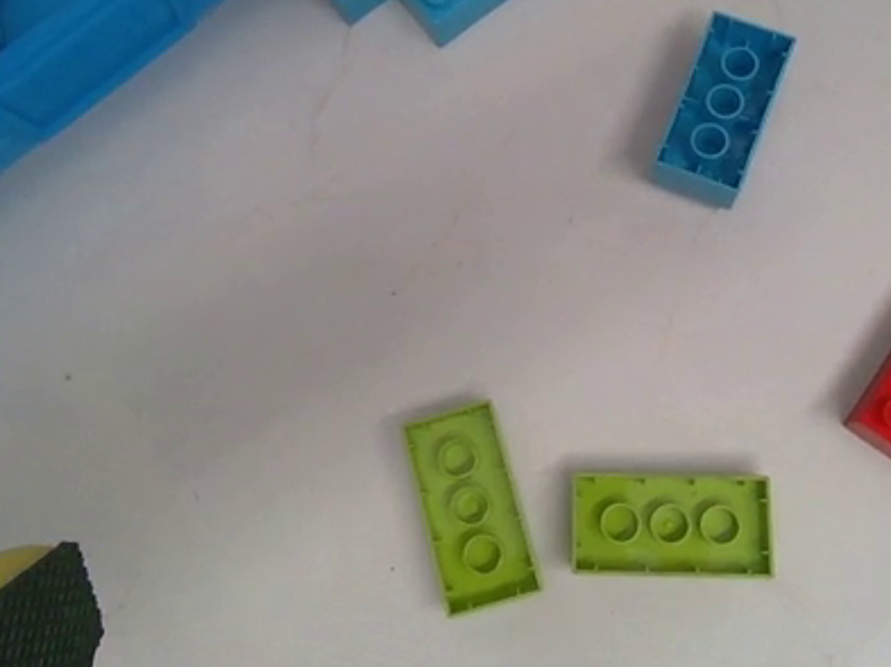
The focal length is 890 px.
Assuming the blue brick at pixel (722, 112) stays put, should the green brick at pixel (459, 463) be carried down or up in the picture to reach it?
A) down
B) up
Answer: B) up
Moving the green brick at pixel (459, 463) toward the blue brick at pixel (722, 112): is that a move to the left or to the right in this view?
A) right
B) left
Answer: A) right
